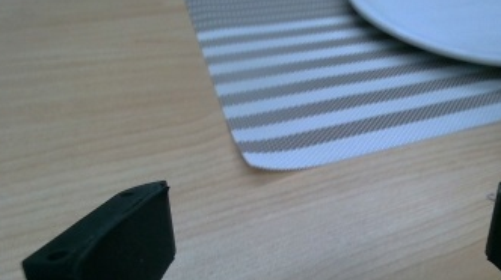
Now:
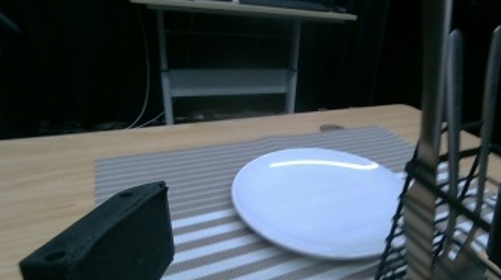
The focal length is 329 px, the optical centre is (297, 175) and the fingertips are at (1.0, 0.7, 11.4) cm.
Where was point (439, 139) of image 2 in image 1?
out of view
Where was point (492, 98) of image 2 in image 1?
out of view
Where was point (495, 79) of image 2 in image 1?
out of view
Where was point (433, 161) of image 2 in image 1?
out of view
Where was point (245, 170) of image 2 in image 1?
out of view
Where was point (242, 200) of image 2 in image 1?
[368, 4]
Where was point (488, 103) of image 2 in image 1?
out of view
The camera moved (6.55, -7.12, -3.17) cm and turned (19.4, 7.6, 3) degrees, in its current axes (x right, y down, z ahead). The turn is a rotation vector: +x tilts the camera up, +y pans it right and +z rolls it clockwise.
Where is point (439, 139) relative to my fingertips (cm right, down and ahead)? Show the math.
Same point in image 1: out of view, so can't triangulate
Estimated depth ≈ 17.4 cm
Right of the camera = (x − centre x) × depth / focal length = (439 − 297) × 17.4 / 329 = 7.5 cm
Down from the camera = (y − centre y) × depth / focal length = (139 − 175) × 17.4 / 329 = -1.9 cm
Offset = (right, down, depth) − fingertips = (7.5, -1.9, 17.4) − (1.0, 0.7, 11.4) = (6.5, -2.6, 6.0) cm
If I closed now, would that point be between the fingertips? no
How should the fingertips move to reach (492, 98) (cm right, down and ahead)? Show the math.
Same point in image 1: out of view, so can't triangulate
Estimated depth ≈ 19.0 cm
Right of the camera = (x − centre x) × depth / focal length = (492 − 297) × 19.0 / 329 = 11.3 cm
Down from the camera = (y − centre y) × depth / focal length = (98 − 175) × 19.0 / 329 = -4.4 cm
Offset = (right, down, depth) − fingertips = (11.3, -4.4, 19.0) − (1.0, 0.7, 11.4) = (10.3, -5.1, 7.6) cm
If I closed now, would that point be between the fingertips? no
